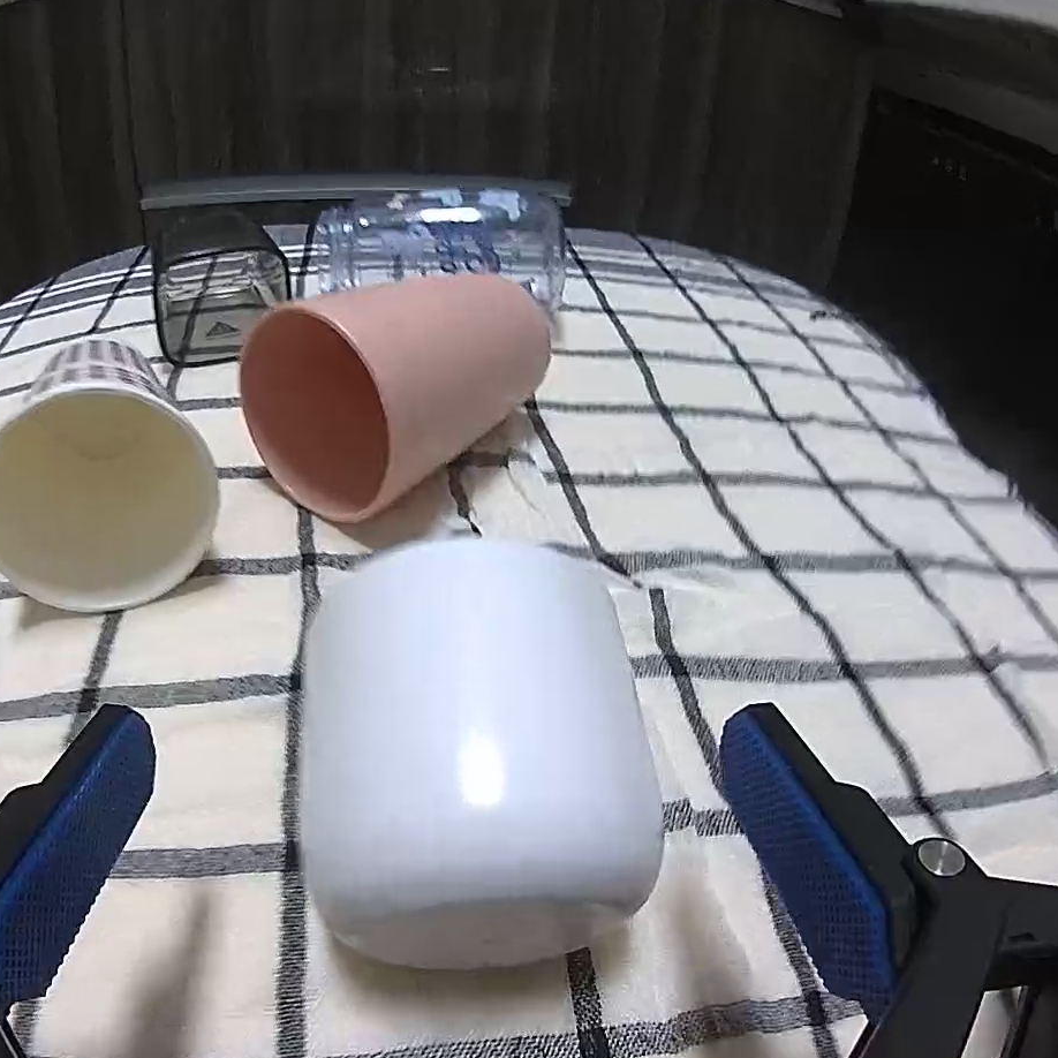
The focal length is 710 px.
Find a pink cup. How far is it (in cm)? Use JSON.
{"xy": [391, 413], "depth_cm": 20.1}
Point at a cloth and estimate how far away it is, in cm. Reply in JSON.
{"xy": [794, 533], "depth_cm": 24.4}
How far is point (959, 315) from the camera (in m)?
0.62
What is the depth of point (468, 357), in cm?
23.3
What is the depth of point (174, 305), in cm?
35.5
